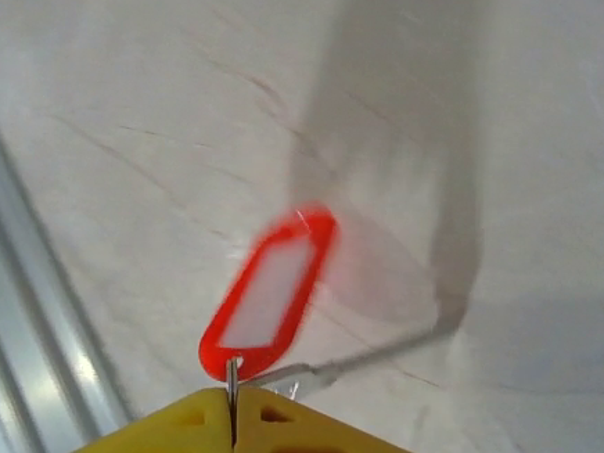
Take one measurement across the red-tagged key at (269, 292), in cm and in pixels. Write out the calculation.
Physical span ~ 1.7 cm
Edges: (239, 275), (304, 312)
Span in the image = sqrt((304 - 239)**2 + (312 - 275)**2) = 75 px
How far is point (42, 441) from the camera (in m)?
0.19
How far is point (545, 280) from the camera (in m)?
0.11
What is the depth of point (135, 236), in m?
0.16
